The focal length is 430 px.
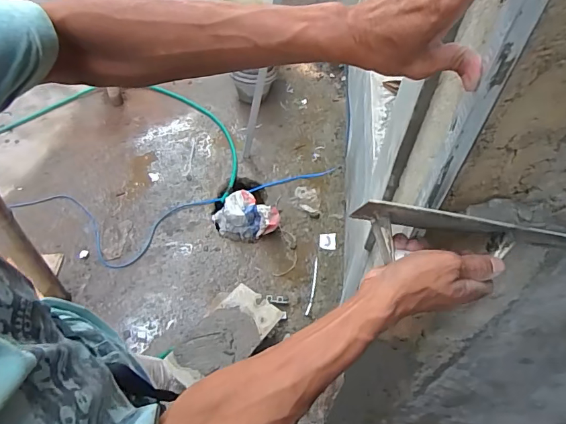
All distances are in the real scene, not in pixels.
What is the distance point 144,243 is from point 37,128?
0.949 metres

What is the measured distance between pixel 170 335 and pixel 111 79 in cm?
126.3

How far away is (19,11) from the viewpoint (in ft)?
0.975

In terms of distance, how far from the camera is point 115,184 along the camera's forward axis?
191.4 cm

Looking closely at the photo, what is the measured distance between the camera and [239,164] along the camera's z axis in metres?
2.054

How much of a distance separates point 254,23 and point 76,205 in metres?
1.718

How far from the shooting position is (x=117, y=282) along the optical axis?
1.607m

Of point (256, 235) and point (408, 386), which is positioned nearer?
point (408, 386)

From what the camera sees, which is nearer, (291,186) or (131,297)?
(131,297)

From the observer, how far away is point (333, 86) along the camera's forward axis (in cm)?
248.5

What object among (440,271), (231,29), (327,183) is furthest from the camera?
(327,183)

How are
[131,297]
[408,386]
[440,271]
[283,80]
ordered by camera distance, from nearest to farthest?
[440,271], [408,386], [131,297], [283,80]

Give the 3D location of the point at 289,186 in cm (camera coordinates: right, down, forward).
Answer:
(2.9, -11.8, 199.2)

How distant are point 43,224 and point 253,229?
0.886 m

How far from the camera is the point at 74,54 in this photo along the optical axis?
0.343 m

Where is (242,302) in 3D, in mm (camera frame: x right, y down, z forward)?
(-146, 322, 1500)

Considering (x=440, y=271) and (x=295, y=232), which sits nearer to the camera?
(x=440, y=271)

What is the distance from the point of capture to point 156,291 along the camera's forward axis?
1591 mm

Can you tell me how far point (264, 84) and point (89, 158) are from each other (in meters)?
0.936

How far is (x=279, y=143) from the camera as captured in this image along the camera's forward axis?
216.3cm

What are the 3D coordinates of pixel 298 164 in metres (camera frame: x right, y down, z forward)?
(0.073, -0.231, 2.081)

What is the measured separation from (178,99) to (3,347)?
2.274m

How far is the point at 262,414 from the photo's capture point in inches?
13.99
